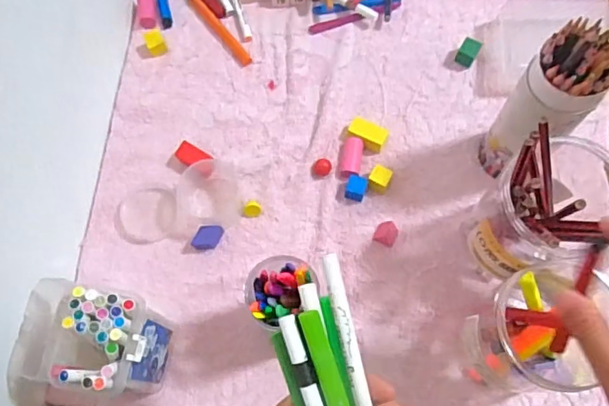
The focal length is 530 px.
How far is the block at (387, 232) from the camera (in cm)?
54.6
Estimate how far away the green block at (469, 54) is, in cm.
57.6
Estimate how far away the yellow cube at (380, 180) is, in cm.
55.4
